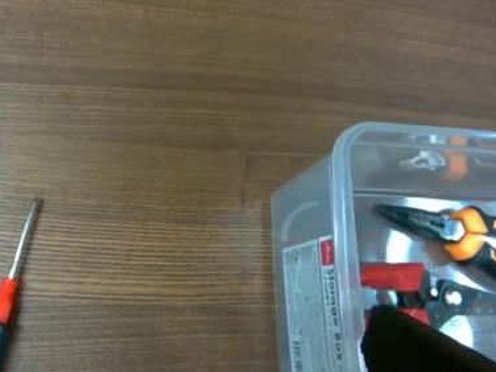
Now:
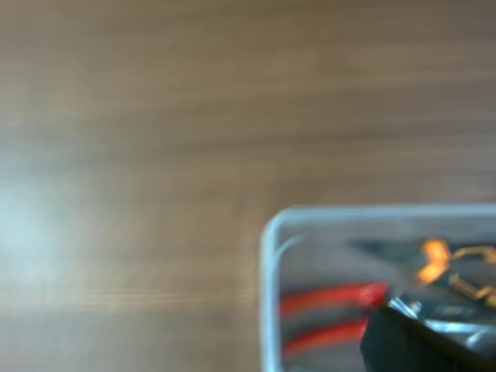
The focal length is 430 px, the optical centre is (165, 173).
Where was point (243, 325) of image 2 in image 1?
[253, 306]
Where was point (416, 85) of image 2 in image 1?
[441, 34]
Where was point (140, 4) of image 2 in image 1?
out of view
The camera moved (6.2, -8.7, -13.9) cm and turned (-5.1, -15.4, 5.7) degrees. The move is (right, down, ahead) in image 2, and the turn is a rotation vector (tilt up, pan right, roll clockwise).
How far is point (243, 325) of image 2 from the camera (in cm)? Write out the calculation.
Same point in image 1: (253, 306)
Lens distortion: small
Without the rotation = (253, 306) rotated by (5.1, 15.4, -5.7) degrees = (392, 260)
Shift in x = 392 − 243 = 149 px
Pixels from centre = 392 − 165 = 227 px
Depth = (focal length × move right − pixels from centre × move ahead) ÷ shift = (430 × 6.2 − 227 × (-13.9)) ÷ 149 = (2666 − (-3155.3)) ÷ 149 = 5821.3 ÷ 149 = 39.1 cm
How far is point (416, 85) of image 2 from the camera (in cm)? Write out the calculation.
Same point in image 1: (441, 34)
Lens distortion: small
Without the rotation = (441, 34) rotated by (5.1, 15.4, -5.7) degrees = (638, -95)
Shift in x = 638 − 416 = 222 px
Pixels from centre = 638 − 165 = 473 px
Depth = (focal length × move right − pixels from centre × move ahead) ÷ shift = (430 × 6.2 − 473 × (-13.9)) ÷ 222 = (2666 − (-6574.7)) ÷ 222 = 9240.7 ÷ 222 = 41.6 cm
